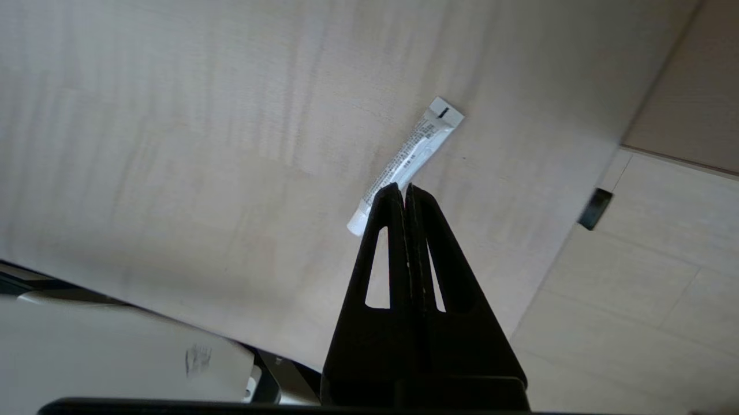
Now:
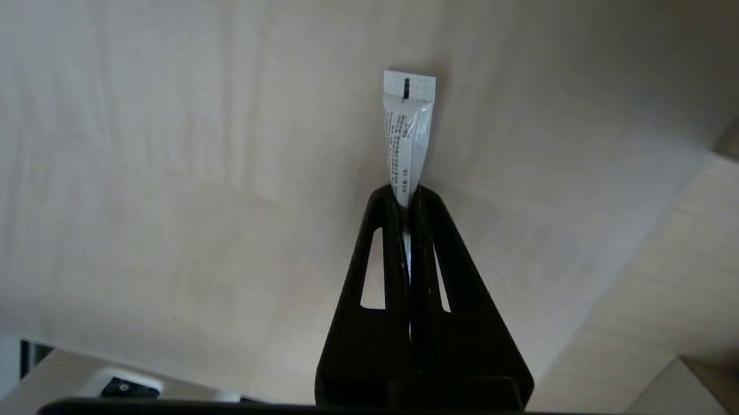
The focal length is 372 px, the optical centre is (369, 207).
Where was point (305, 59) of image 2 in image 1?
[343, 75]
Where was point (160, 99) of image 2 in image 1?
[242, 100]
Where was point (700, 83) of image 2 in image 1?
[602, 97]
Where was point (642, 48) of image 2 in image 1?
[562, 73]
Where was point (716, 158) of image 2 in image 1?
[621, 148]
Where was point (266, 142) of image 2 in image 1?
[312, 131]
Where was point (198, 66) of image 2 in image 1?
[271, 78]
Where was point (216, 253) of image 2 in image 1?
[266, 216]
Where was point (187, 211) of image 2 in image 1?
[249, 181]
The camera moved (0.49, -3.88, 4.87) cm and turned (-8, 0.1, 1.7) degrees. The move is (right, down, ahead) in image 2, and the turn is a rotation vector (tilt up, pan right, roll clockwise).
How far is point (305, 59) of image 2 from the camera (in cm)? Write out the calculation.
In image 1: (343, 75)
Lens distortion: small
Corrected for the turn = (343, 75) rotated by (8, -0.1, -1.7) degrees = (336, 14)
Shift in y = 14 - 59 = -45 px
Pixels from centre = 14 - 207 = -193 px
Depth = (focal length * move down - pixels from centre * move ahead) / shift = (372 * (-3.88) - (-193) * 4.87) / (-45) = (-1443.36 - (-939.91)) / (-45) = -503.45 / (-45) = 11.2 cm
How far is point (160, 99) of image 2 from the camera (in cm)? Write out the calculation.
In image 1: (242, 100)
Lens distortion: small
Corrected for the turn = (242, 100) rotated by (8, -0.1, -1.7) degrees = (231, 45)
Shift in x = 231 - 160 = 71 px
Pixels from centre = 231 - 369 = -138 px
Depth = (focal length * move right - pixels from centre * move ahead) / shift = (372 * 0.49 - (-138) * 4.87) / 71 = (182.28 - (-672.06)) / 71 = 854.34 / 71 = 12.0 cm
